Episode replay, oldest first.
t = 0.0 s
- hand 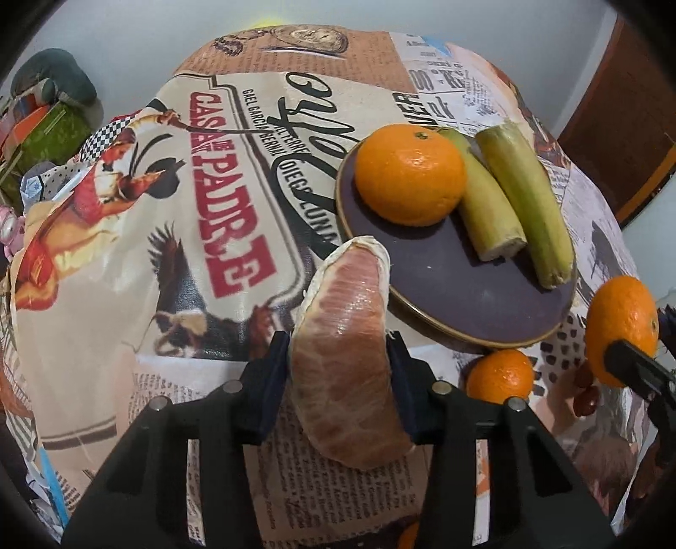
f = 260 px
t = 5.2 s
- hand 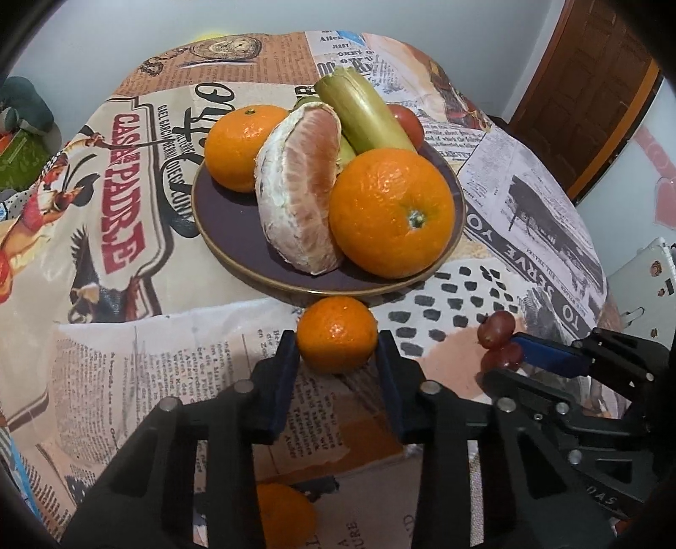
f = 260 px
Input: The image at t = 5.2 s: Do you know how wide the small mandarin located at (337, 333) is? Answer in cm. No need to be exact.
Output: 4 cm
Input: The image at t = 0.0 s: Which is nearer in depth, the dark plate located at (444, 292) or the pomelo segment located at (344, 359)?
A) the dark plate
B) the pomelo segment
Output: B)
